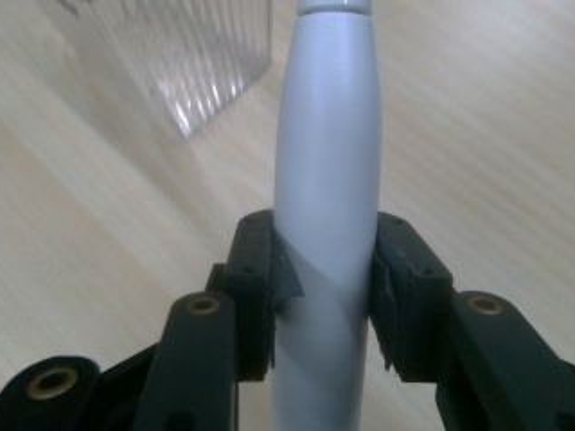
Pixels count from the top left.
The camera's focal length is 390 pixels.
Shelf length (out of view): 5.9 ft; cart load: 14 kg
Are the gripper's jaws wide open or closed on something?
The jaws are closed on something.

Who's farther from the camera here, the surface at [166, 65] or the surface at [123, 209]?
the surface at [123, 209]

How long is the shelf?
The shelf is 5.9 ft long.

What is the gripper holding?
It is holding a smooth, pale grey, rounded object like a handle.

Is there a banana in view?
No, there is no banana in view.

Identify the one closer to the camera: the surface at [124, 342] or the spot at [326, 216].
the spot at [326, 216]

